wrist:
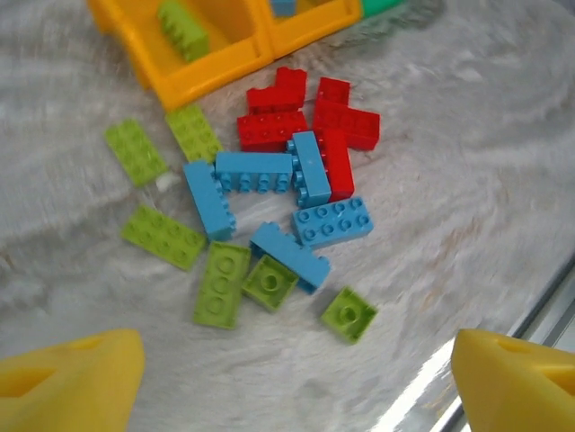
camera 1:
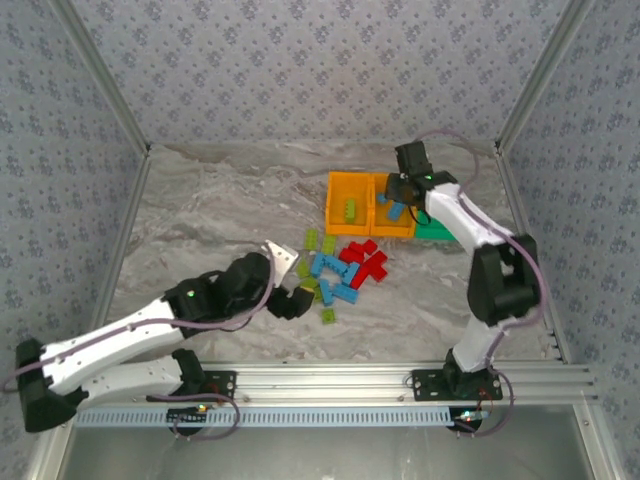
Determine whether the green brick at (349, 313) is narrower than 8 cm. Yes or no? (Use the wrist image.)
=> Yes
